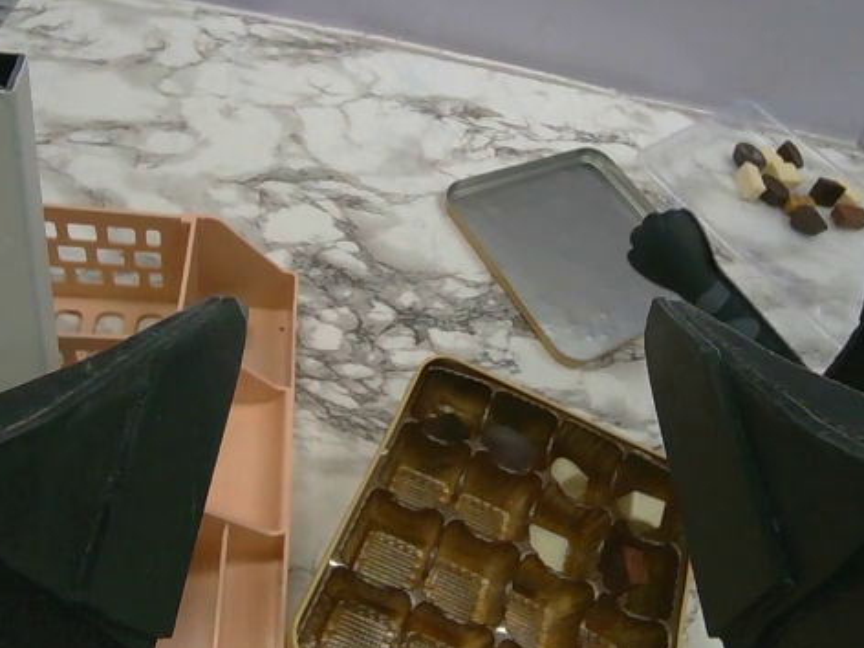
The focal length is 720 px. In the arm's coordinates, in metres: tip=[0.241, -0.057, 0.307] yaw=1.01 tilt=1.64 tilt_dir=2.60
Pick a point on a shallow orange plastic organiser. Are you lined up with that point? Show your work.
Shallow orange plastic organiser: pixel (125, 268)
Where the gripper would land if it went straight down: (306, 636)
Offset right in the image ≈ -0.139 m
Offset up in the image ≈ 0.191 m
Image right, in the arm's axes = (cos(yaw), sin(yaw)) = (cos(1.01), sin(1.01)) = (0.532, 0.847)
Image up, in the arm's axes = (-sin(yaw), cos(yaw)) = (-0.847, 0.532)
Move = offset right × image right + offset up × image up = -0.139 × (0.532, 0.847) + 0.191 × (-0.847, 0.532) = (-0.236, -0.016) m
Target = tip + move = (0.241, -0.057) + (-0.236, -0.016) = (0.005, -0.073) m
Length of the move = √((-0.236)² + (-0.016)²) = 0.237 m
Lined up (within 0.02 m)? 0.237 ≥ 0.02, so no
